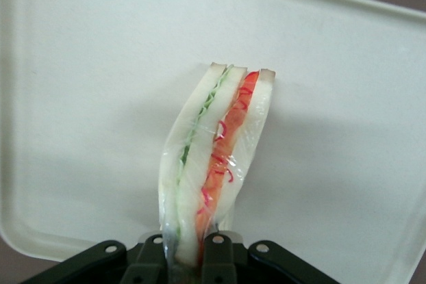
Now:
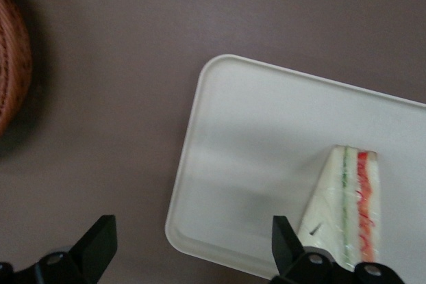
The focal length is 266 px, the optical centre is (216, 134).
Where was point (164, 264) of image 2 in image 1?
[14, 277]
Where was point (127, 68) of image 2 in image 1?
out of view
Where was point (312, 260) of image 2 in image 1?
on the gripper
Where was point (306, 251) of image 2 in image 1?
on the gripper
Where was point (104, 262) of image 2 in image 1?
on the gripper
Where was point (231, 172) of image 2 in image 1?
[86, 131]
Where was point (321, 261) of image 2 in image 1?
on the gripper
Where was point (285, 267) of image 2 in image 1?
on the gripper
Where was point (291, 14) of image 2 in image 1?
out of view
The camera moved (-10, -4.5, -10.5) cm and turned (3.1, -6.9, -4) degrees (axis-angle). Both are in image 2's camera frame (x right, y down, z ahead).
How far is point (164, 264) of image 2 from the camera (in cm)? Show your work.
Same point in image 1: (14, 277)
Lens distortion: small
With the camera's turn undone = (14, 277) rotated by (-3.1, 6.9, 4) degrees = (47, 271)
Parallax in x = 47 - 164 = -117 px
Pixels from centre = 47 - 216 = -169 px
Depth = (focal length · move right - pixels from centre · move ahead) / parallax = (266 · (-10) - (-169) · (-10.5)) / (-117) = (-2660 - 1774.5) / (-117) = -4434.5 / (-117) = 37.9 cm
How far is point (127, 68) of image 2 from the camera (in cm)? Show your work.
Same point in image 1: out of view, so can't triangulate
Estimated depth ≈ 32.8 cm
